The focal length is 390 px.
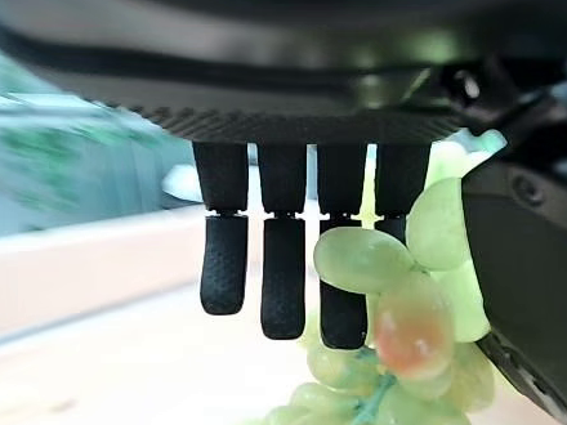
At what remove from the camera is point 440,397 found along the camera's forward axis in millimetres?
106

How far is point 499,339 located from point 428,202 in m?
0.043

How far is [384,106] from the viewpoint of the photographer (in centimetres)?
6.4

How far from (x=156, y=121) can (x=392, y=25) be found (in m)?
0.042

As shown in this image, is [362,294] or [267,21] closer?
[267,21]

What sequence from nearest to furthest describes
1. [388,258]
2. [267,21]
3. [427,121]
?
[267,21] < [427,121] < [388,258]

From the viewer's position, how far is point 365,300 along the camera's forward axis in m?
0.115

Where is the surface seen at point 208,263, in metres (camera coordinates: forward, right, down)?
(0.119, -0.023, 0.016)

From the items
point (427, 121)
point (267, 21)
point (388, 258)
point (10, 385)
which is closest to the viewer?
point (267, 21)

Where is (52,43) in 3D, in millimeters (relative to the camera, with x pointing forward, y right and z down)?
(55, -29, -21)

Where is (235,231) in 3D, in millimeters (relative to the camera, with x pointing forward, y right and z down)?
(121, -15, 6)

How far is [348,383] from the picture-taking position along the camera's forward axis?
12.7 centimetres

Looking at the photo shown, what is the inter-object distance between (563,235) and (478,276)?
0.091 ft

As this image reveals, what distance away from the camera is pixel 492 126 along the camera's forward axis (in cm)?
7.5

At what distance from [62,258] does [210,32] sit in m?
0.313

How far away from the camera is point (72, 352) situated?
0.299m

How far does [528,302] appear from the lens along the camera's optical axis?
3.46 inches

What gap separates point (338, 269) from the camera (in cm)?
10.7

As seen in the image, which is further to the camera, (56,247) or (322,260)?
(56,247)

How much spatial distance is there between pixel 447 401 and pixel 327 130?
0.292 feet

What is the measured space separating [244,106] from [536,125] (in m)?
0.053

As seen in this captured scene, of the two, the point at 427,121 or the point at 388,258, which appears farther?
the point at 388,258

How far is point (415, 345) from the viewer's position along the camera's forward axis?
0.315 ft
